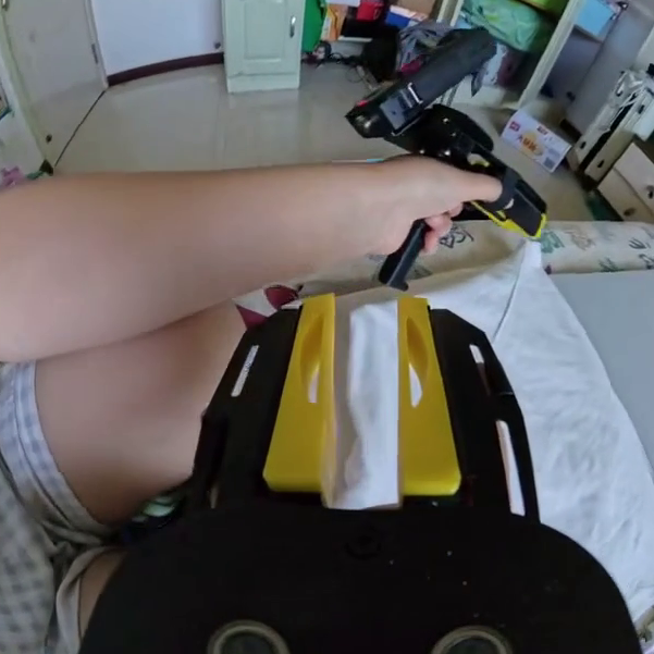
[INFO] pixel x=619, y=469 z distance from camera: 0.30 meters
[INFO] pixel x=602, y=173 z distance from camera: 1.31 meters
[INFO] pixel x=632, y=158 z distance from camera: 1.02 meters
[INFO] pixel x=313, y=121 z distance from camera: 1.55 meters
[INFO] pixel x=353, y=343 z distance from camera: 0.34 meters
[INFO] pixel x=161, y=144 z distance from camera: 1.44 meters
